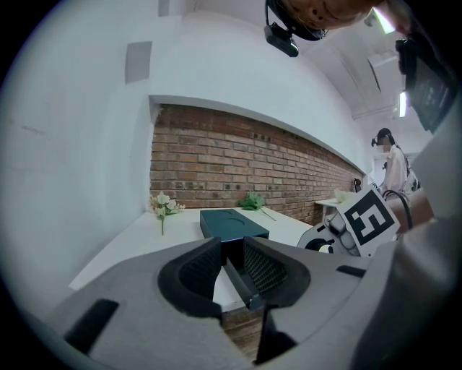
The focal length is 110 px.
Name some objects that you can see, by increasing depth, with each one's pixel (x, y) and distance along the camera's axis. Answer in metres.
white flower: [160, 212]; 0.456 m
white flower: [162, 199]; 0.503 m
white flower: [171, 205]; 0.523 m
green leafy flower: [253, 201]; 0.718 m

